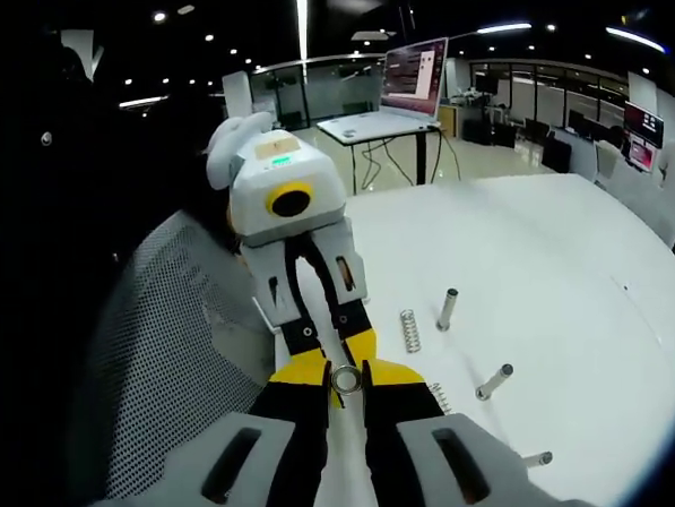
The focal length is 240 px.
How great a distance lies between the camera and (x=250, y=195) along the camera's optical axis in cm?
11.7

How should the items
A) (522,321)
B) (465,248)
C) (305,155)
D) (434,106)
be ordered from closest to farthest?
(305,155)
(522,321)
(465,248)
(434,106)

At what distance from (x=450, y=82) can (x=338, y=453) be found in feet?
18.855

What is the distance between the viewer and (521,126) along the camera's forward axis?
3.055 metres

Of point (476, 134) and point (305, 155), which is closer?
point (305, 155)

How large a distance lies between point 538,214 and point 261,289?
0.579m

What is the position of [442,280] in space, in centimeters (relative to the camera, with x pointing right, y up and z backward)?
(14.3, -3.6, -30.3)

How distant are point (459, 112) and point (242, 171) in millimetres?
4912

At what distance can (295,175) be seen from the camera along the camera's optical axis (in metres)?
0.117

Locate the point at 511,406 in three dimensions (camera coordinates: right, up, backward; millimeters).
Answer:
(167, -146, -147)

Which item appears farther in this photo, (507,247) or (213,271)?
(507,247)

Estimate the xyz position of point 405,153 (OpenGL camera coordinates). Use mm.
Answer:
(939, 1392, -3036)

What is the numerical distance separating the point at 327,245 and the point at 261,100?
566.5 cm

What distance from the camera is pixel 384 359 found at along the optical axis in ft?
0.746

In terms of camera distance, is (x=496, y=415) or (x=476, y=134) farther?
(x=476, y=134)

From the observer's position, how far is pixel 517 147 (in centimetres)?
330.5

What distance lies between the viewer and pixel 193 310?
20.2 cm

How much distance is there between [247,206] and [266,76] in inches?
225.47

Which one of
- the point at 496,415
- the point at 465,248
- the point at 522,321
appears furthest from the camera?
the point at 465,248

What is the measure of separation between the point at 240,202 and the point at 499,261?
358 millimetres

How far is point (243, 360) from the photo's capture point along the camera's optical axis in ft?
0.752

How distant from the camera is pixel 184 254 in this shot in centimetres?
21.3

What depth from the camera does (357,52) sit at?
3.876m
